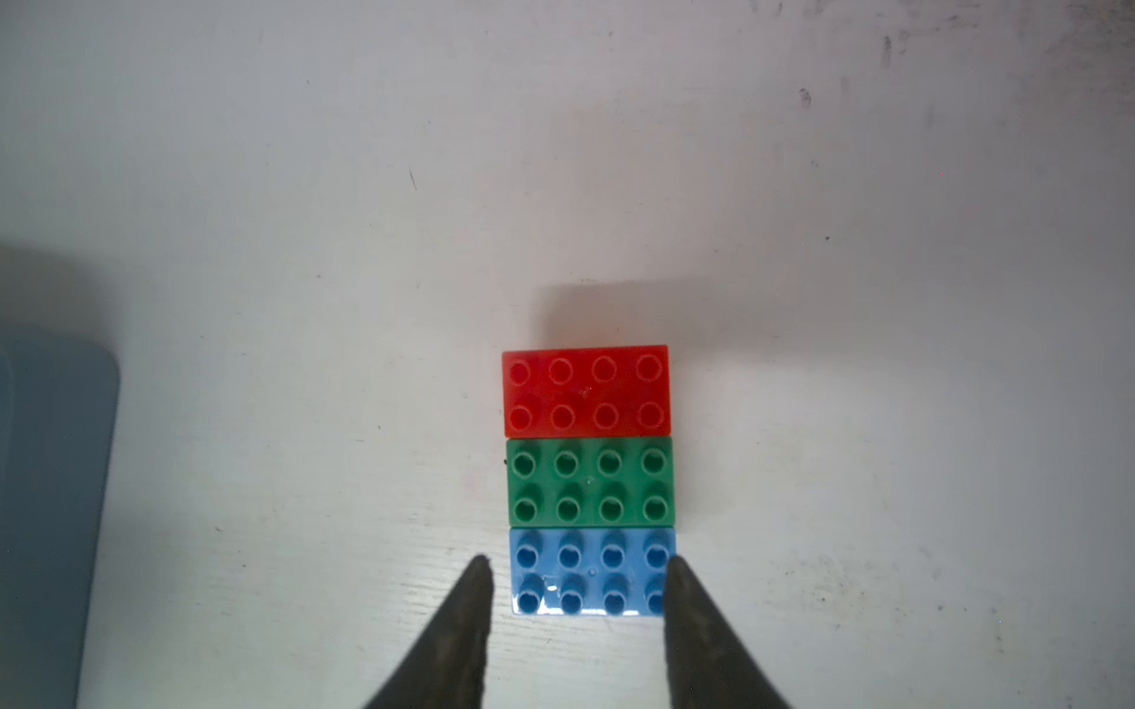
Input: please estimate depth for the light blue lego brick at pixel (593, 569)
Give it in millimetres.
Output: 147 millimetres
